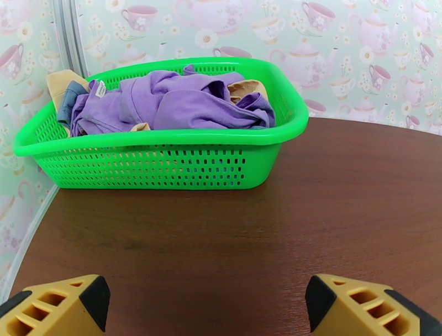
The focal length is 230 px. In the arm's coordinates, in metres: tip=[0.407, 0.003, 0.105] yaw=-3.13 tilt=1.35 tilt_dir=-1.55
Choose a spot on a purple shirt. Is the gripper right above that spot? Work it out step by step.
Purple shirt: pixel (193, 105)
Spot straight below the gripper: (220, 330)
Offset right in the picture: about -0.018 m
Offset up in the picture: about 0.180 m
Picture right, in the arm's axes = (cos(yaw), sin(yaw)) = (cos(-3.13), sin(-3.13)) = (-1.000, -0.012)
Picture up, in the arm's axes = (-sin(yaw), cos(yaw)) = (0.012, -1.000)
Move = offset right * picture right + offset up * picture up = -0.018 * (-1.000, -0.012) + 0.180 * (0.012, -1.000) = (0.020, -0.180) m
Target = tip + move = (0.407, 0.003) + (0.020, -0.180) = (0.427, -0.177) m
Length of the move = sqrt(0.020^2 + (-0.180)^2) = 0.181 m
Lined up (within 0.02 m)? 0.181 >= 0.02, so no
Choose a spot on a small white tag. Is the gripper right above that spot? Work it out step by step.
Small white tag: pixel (100, 88)
Spot straight below the gripper: (220, 330)
Offset right in the picture: about -0.161 m
Offset up in the picture: about 0.270 m
Picture right, in the arm's axes = (cos(yaw), sin(yaw)) = (cos(-3.13), sin(-3.13)) = (-1.000, -0.012)
Picture up, in the arm's axes = (-sin(yaw), cos(yaw)) = (0.012, -1.000)
Move = offset right * picture right + offset up * picture up = -0.161 * (-1.000, -0.012) + 0.270 * (0.012, -1.000) = (0.164, -0.268) m
Target = tip + move = (0.407, 0.003) + (0.164, -0.268) = (0.571, -0.265) m
Length of the move = sqrt(0.164^2 + (-0.268)^2) = 0.314 m
Lined up (within 0.02 m)? 0.314 >= 0.02, so no
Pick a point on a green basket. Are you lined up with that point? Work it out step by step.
Green basket: pixel (166, 165)
Spot straight below the gripper: (220, 330)
Offset right in the picture: about -0.047 m
Offset up in the picture: about 0.143 m
Picture right, in the arm's axes = (cos(yaw), sin(yaw)) = (cos(-3.13), sin(-3.13)) = (-1.000, -0.012)
Picture up, in the arm's axes = (-sin(yaw), cos(yaw)) = (0.012, -1.000)
Move = offset right * picture right + offset up * picture up = -0.047 * (-1.000, -0.012) + 0.143 * (0.012, -1.000) = (0.049, -0.142) m
Target = tip + move = (0.407, 0.003) + (0.049, -0.142) = (0.456, -0.139) m
Length of the move = sqrt(0.049^2 + (-0.142)^2) = 0.150 m
Lined up (within 0.02 m)? 0.150 >= 0.02, so no
